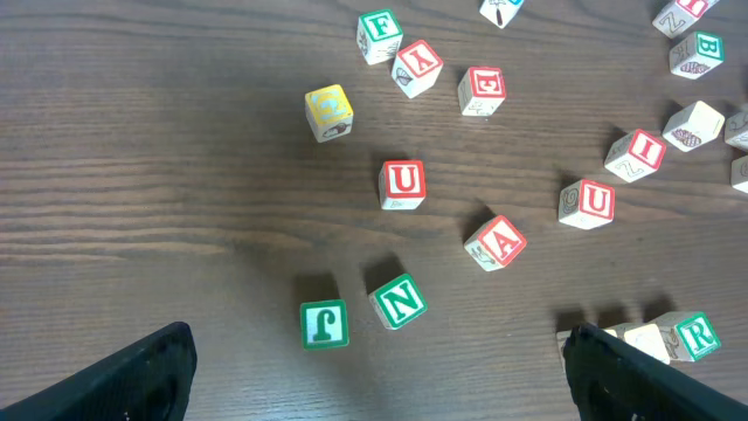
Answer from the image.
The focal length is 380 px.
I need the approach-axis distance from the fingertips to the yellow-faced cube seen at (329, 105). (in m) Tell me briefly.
0.231 metres more.
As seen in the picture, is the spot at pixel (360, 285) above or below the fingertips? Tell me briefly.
The spot at pixel (360, 285) appears above the fingertips in the picture.
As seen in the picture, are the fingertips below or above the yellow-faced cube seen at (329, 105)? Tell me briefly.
The fingertips appear below the yellow-faced cube seen at (329, 105) in the picture.
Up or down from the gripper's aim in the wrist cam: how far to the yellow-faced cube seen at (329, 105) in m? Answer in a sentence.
Shift 0.016 metres up to line up.
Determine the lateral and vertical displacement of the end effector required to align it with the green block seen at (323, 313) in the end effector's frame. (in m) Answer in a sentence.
It's 0.035 metres left and 0.100 metres down.
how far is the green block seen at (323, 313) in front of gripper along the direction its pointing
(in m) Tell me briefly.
0.126 metres forward.
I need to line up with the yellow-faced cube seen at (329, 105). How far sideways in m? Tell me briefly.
0.037 metres left, more or less.
